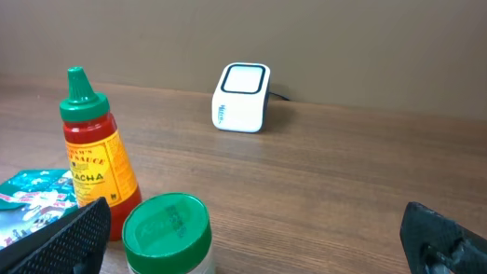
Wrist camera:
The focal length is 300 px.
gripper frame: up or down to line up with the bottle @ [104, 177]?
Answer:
down
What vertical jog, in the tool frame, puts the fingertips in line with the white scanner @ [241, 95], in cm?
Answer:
12.8cm down
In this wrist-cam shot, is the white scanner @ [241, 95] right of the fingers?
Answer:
nope
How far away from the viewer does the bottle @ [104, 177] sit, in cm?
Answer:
28.4cm
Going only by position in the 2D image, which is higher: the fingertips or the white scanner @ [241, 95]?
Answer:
the white scanner @ [241, 95]
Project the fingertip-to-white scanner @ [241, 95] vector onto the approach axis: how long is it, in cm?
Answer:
40.4cm
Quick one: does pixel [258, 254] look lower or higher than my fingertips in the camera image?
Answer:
lower
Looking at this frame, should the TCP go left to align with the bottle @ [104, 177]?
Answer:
yep
